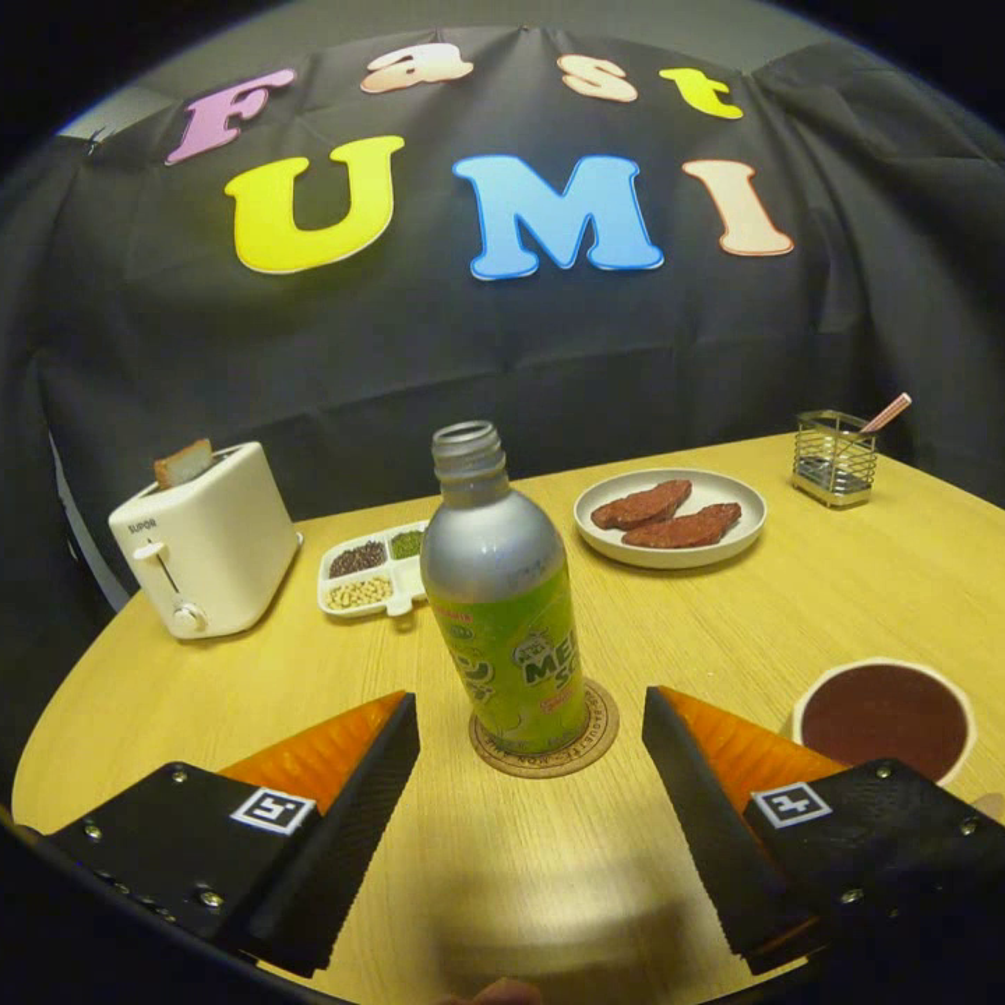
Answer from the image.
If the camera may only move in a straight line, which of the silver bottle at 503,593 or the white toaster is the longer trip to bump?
the white toaster
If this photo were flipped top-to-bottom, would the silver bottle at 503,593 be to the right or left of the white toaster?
right
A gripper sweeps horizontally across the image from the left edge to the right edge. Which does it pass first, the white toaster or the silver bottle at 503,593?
the white toaster
